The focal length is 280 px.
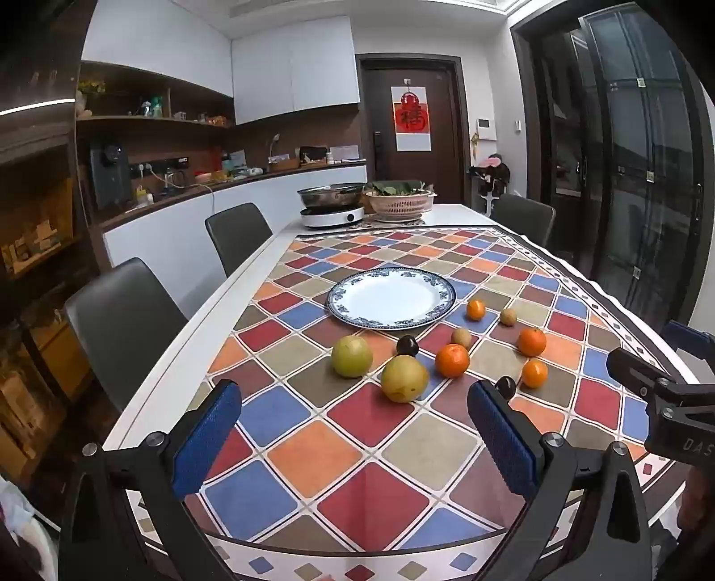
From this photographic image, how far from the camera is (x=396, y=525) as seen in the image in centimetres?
15.8

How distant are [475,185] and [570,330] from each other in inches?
89.62

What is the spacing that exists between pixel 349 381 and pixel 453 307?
22.2 cm

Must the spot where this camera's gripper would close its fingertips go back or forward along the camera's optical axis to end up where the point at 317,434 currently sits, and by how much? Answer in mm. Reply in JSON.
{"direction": "forward", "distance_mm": 116}

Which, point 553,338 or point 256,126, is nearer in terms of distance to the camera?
point 553,338

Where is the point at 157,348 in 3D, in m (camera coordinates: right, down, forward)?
(-0.601, 0.137, 0.675)

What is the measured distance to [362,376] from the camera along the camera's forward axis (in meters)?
0.315

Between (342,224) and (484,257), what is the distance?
1.711ft

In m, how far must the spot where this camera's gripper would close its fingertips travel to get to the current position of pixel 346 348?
0.172

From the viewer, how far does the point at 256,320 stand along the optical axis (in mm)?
452

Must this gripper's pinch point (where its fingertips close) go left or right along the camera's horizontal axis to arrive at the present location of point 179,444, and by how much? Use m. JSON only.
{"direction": "left", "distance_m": 0.051}

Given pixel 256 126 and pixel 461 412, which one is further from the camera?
pixel 256 126

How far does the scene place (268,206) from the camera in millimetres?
2051

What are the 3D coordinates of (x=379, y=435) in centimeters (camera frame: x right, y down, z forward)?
(2.4, 12.5, 24.0)

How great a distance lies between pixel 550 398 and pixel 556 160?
214.0 cm

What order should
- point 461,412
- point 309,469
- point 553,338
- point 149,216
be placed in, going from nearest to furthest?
point 309,469 < point 461,412 < point 553,338 < point 149,216

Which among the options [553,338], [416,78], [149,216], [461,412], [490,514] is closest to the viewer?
[490,514]

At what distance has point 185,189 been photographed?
1.314 m

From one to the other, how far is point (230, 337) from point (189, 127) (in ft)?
6.010

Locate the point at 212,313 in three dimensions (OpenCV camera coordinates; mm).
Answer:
(-277, 20, 487)

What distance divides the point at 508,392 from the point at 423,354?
0.122m

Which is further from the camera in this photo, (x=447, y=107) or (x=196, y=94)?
(x=447, y=107)

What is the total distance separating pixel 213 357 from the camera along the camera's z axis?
1.206 ft

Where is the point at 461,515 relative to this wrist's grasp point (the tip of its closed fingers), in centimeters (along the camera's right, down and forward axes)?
(8.5, 13.1, 2.6)

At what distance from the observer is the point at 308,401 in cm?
28.7

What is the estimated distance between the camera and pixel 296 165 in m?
2.006

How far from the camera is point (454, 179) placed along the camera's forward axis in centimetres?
233.9
